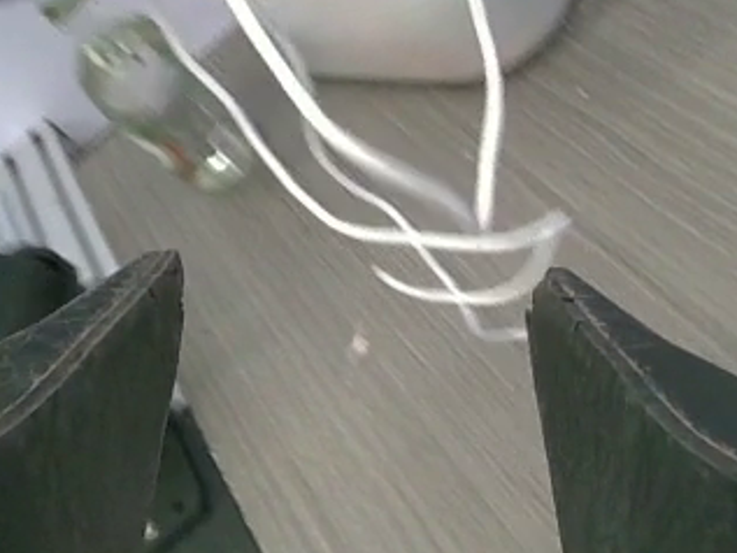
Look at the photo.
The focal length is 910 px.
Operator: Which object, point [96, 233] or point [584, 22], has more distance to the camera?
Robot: point [96, 233]
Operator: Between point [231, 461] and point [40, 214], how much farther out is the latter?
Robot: 19.1 centimetres
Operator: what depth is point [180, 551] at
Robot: 48.4 centimetres
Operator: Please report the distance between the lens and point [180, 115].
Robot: 54.6 centimetres
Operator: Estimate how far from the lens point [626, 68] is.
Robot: 49.6 centimetres
